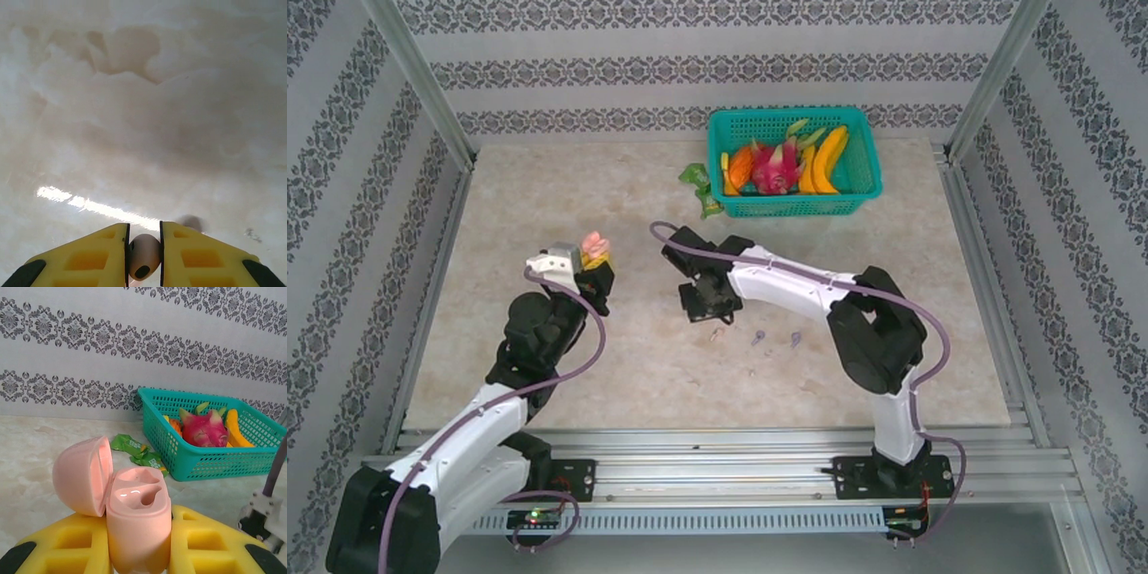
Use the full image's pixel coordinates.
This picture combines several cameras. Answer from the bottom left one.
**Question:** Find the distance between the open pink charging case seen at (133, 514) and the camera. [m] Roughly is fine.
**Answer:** About 0.06 metres.

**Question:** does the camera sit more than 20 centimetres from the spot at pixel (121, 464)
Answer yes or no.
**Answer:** Yes.

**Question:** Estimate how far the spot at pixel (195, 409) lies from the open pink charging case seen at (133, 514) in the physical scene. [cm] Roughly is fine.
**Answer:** About 61 centimetres.

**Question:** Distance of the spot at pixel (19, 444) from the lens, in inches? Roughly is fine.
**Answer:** About 18 inches.

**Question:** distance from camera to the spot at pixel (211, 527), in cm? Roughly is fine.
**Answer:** About 7 centimetres.

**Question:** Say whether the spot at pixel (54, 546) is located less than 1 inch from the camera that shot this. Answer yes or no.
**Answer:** No.

